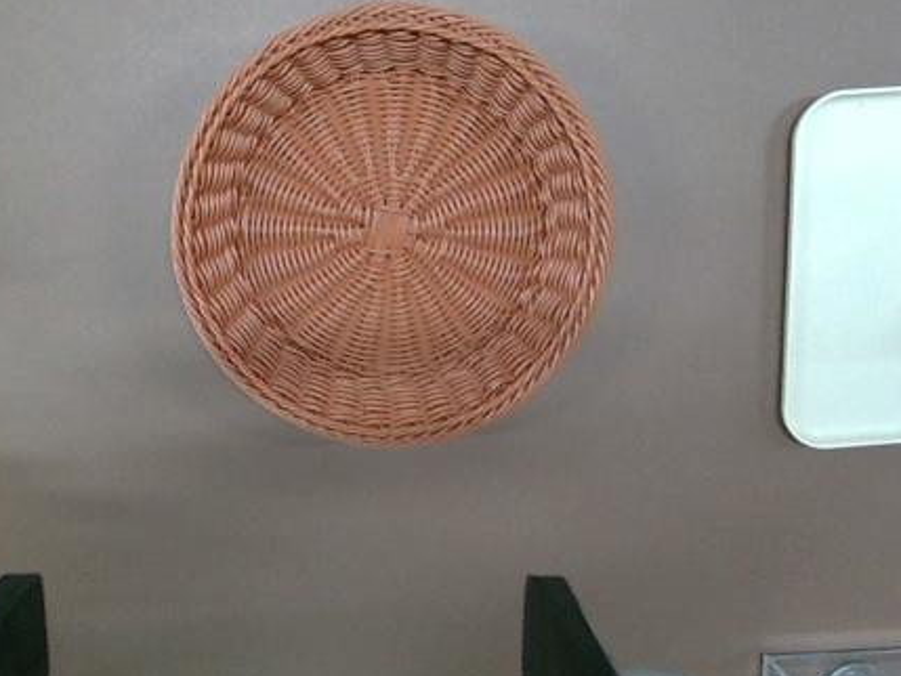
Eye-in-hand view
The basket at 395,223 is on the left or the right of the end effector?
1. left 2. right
2.
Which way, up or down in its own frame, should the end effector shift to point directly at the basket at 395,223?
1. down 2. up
2.
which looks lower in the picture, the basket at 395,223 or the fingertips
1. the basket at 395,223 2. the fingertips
2.
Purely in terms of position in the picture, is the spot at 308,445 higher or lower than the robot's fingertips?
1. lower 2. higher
2.
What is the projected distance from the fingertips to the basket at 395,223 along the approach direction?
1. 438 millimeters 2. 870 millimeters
1.
